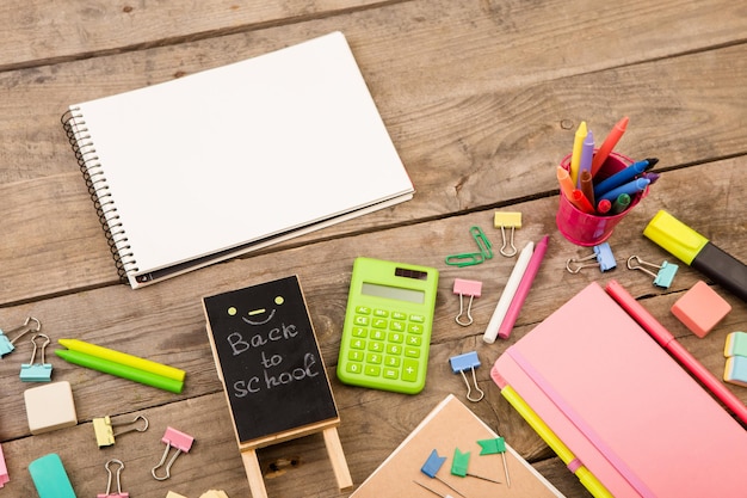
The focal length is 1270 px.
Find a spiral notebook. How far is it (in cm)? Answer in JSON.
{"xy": [235, 159], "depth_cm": 88.2}
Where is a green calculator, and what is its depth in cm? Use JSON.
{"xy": [388, 325], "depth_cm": 82.8}
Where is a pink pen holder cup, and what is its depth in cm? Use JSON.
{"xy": [587, 221], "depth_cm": 83.3}
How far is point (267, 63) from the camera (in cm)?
92.0
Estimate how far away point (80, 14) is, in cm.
94.1
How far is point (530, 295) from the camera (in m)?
0.851
